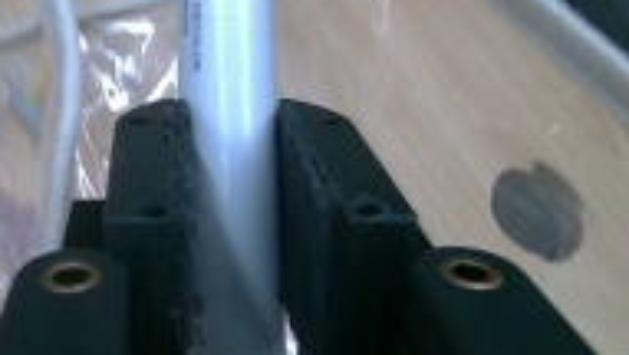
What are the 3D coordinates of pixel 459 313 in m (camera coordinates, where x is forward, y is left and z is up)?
(0.069, -0.012, -0.012)

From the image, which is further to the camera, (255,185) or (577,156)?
(577,156)

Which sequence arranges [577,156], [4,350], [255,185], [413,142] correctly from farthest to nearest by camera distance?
[577,156]
[413,142]
[255,185]
[4,350]

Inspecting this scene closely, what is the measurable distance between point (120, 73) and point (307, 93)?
0.093 meters

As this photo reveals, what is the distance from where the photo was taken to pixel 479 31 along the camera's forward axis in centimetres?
41.5

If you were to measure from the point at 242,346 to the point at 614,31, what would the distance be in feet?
4.880

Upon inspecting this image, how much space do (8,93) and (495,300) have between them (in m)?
0.280

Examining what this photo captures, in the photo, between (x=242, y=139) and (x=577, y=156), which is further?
(x=577, y=156)

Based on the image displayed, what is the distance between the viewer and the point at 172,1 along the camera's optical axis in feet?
1.140

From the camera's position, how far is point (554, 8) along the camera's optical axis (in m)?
0.136

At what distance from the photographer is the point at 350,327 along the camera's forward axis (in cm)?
8.0

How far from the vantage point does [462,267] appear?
0.251 feet

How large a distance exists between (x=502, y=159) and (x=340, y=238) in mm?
323

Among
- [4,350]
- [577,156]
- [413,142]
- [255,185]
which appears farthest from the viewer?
[577,156]

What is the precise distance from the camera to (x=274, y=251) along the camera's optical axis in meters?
0.098

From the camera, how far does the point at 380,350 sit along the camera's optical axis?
81 mm

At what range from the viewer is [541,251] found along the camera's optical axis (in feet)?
1.228

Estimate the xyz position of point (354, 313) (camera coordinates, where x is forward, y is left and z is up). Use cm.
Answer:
(7.9, -0.4, -1.4)

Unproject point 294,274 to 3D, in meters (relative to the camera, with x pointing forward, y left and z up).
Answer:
(0.092, 0.003, -0.012)

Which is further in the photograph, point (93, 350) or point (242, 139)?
point (242, 139)

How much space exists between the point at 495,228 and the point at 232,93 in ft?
0.938

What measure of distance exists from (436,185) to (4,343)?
320mm

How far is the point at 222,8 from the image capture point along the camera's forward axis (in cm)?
10.7
